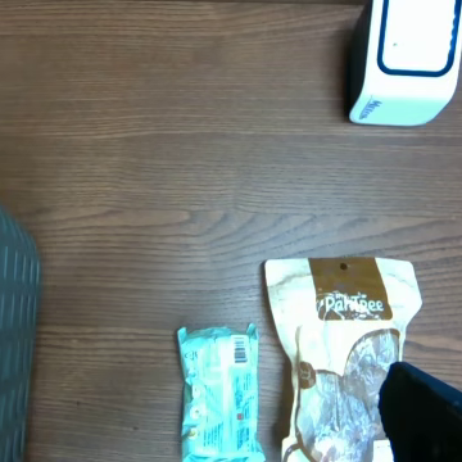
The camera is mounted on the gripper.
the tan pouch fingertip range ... 34 cm.
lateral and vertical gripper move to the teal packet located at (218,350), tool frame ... Right 4 cm, down 20 cm.
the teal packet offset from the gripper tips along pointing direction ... 24 cm.
